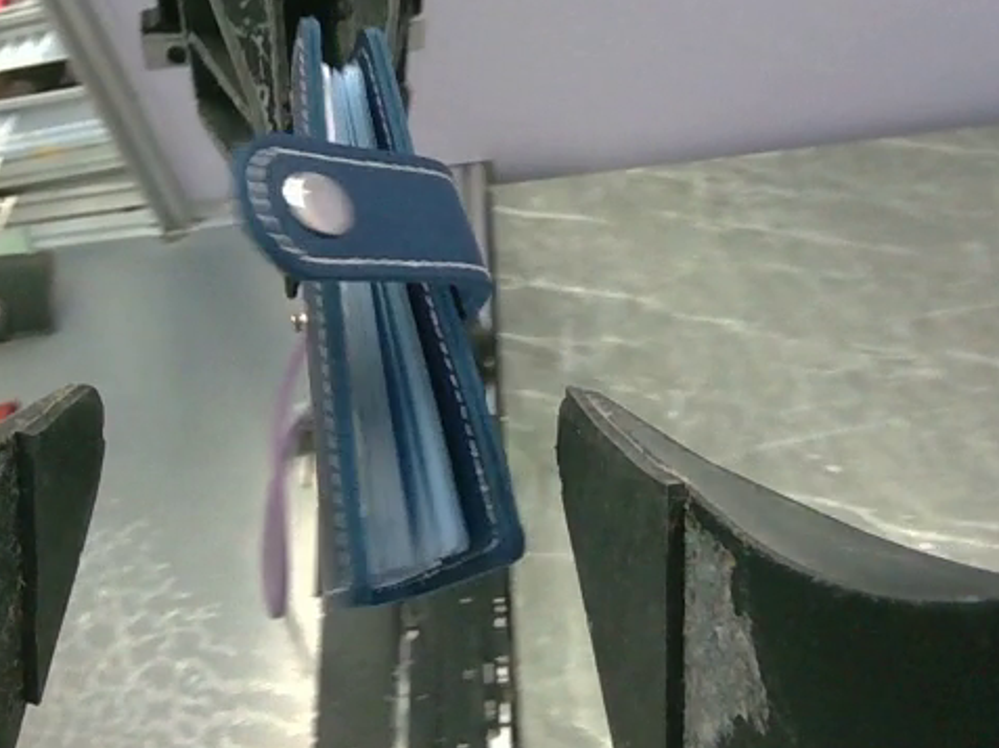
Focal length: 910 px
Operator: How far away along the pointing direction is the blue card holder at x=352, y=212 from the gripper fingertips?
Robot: 0.009m
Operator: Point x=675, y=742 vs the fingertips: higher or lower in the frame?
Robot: lower
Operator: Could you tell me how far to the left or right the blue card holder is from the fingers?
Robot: right 0.004m
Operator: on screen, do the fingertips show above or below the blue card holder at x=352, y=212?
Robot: below
